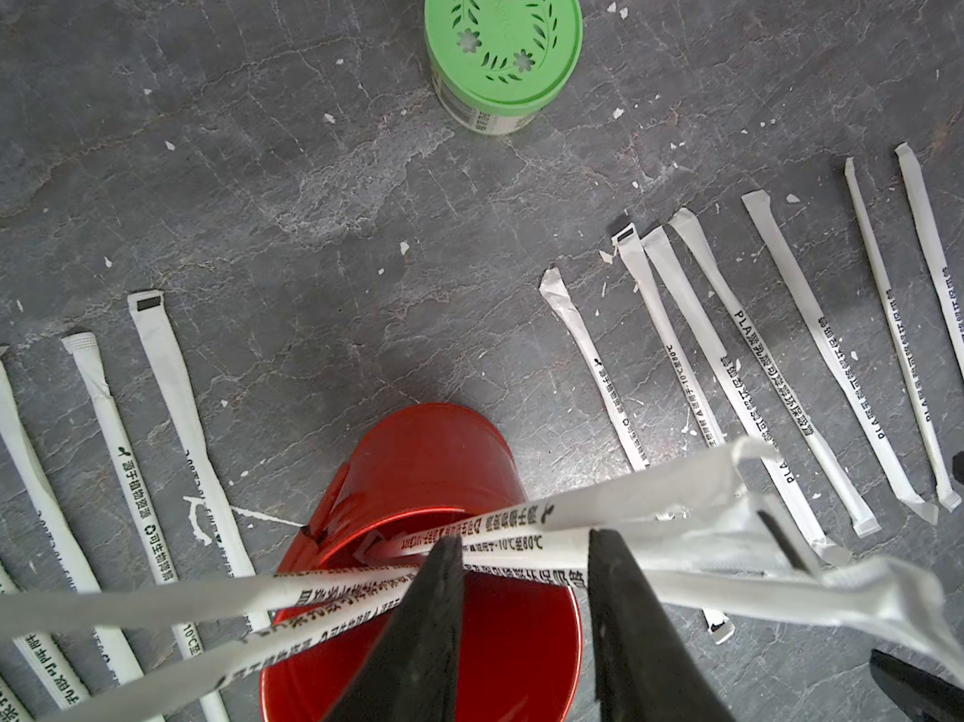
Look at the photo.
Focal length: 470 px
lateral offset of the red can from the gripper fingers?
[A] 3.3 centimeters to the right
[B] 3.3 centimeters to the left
B
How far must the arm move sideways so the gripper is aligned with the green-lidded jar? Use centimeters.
1.0 centimeters to the left.
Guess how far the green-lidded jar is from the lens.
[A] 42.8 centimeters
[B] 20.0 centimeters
B
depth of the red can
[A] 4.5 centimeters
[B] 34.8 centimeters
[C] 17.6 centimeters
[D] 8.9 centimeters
C
